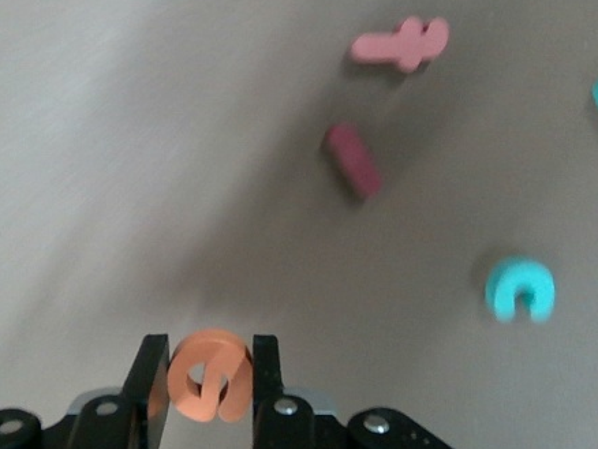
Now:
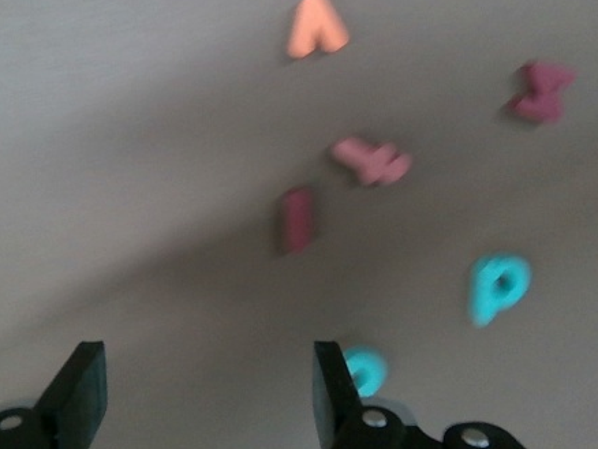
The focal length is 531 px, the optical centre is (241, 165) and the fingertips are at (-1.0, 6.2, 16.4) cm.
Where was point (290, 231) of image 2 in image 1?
[354, 173]
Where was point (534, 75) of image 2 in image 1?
out of view
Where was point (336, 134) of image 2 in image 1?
[345, 38]
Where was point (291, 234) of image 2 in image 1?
[357, 175]
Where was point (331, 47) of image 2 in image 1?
out of view
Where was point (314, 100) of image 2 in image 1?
[297, 14]
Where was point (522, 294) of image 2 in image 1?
out of view
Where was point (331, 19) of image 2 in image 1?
out of view
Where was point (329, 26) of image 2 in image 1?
out of view
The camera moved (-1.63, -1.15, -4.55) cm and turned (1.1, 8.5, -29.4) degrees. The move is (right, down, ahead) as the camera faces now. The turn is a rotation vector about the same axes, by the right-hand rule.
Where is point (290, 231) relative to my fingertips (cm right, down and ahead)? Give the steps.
Same point in image 1: (354, 173)
Lens distortion: small
Corrected for the turn = (354, 173) rotated by (-1.1, -8.5, 29.4) degrees = (256, 216)
Disparity in x = 256 - 290 = -34 px
Pixels from centre = 256 - 241 = 15 px
Depth = (focal length * move right - pixels from centre * move ahead) / disparity = (531 * (-1.63) - 15 * (-4.55)) / (-34) = (-865.53 - (-68.25)) / (-34) = -797.28 / (-34) = 23.4 cm
Right of the camera = (x - centre x) * depth / focal length = (290 - 241) * 23.4 / 531 = 2.2 cm
Down from the camera = (y - centre y) * depth / focal length = (231 - 165) * 23.4 / 531 = 2.9 cm
From the fingertips = (right, down, depth) - fingertips = (2.2, 2.9, 23.4) - (-1.0, 6.2, 16.4) = (3.2, -3.3, 7.0) cm
Is that point where the fingertips would close? no
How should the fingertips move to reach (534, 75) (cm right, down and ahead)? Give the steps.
Same point in image 1: out of view, so can't triangulate
Estimated depth ≈ 23.7 cm
Right of the camera = (x - centre x) * depth / focal length = (534 - 241) * 23.7 / 531 = 13.1 cm
Down from the camera = (y - centre y) * depth / focal length = (75 - 165) * 23.7 / 531 = -4.0 cm
From the fingertips = (right, down, depth) - fingertips = (13.1, -4.0, 23.7) - (-1.0, 6.2, 16.4) = (14.1, -10.2, 7.3) cm
Is that point where the fingertips would close? no
